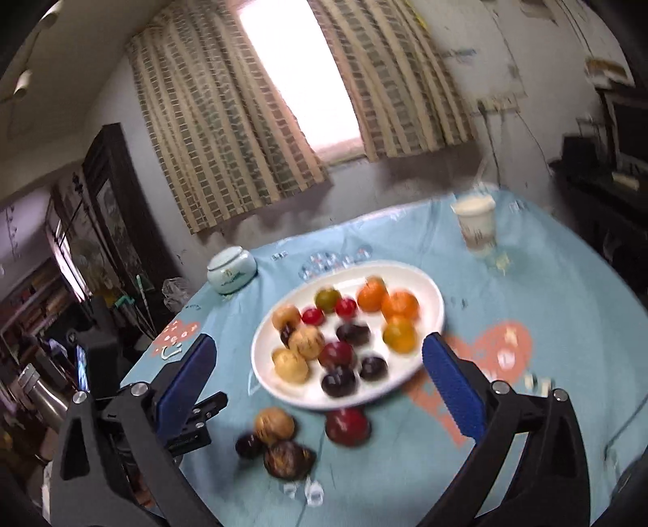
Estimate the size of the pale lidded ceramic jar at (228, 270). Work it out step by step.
Actual size ≈ 13.4 cm
Endpoints: (210, 285), (251, 254)
Apparent size = √((251 - 210)² + (285 - 254)²) = 51 px
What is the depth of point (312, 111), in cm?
97.0
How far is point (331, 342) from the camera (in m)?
0.266
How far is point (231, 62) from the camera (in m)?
0.805
